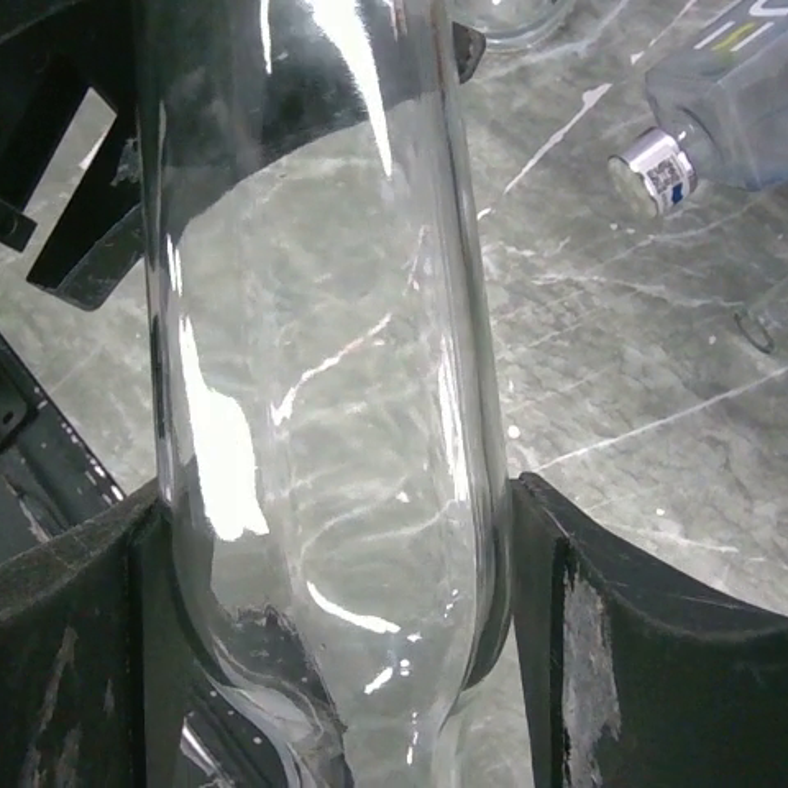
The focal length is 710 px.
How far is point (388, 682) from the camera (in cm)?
11.9
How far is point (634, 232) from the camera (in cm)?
45.0
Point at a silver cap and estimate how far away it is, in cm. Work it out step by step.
Position in the image: (654, 171)
Endpoints: (631, 146), (677, 204)
Apparent size = √((677 - 631)² + (204 - 146)²) = 74 px
Real size ≈ 3.1 cm
Depth = focal length × real size / apparent size = 710 × 3.1 / 74 = 29.7 cm
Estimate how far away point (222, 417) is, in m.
0.119
